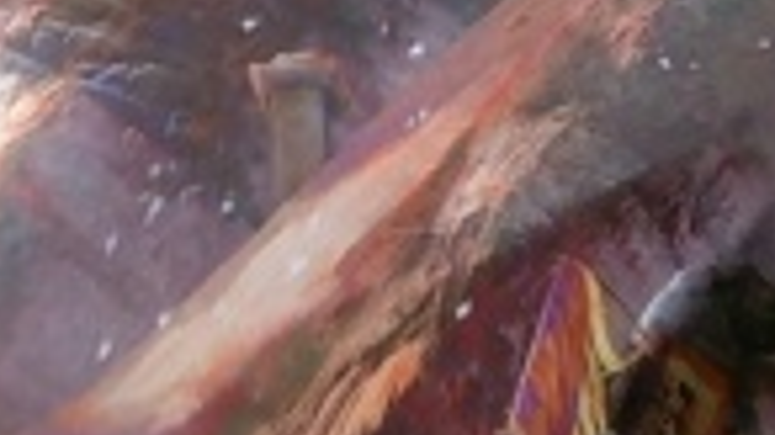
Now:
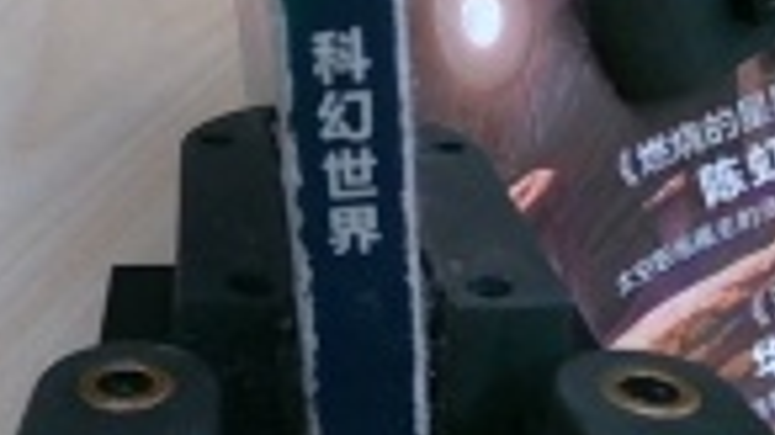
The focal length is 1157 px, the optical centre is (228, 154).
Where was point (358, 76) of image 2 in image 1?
moved
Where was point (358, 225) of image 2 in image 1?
moved
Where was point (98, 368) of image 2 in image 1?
on the gripper
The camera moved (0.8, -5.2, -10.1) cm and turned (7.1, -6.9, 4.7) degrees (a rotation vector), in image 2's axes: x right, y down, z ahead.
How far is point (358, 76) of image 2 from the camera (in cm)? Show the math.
Same point in image 1: it moved, so can't triangulate
Depth ≈ 6.2 cm
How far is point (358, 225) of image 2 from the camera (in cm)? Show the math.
Same point in image 1: it moved, so can't triangulate
Depth ≈ 6.6 cm
